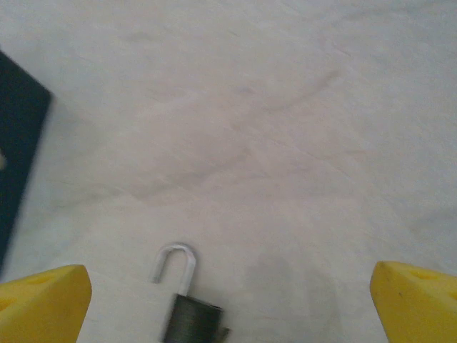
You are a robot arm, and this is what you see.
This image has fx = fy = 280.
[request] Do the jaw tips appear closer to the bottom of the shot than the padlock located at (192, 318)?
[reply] no
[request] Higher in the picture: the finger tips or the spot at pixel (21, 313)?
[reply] the finger tips
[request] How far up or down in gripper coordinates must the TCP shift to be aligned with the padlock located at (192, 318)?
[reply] down by 7.5 cm
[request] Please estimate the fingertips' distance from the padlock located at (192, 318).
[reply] 8.8 cm
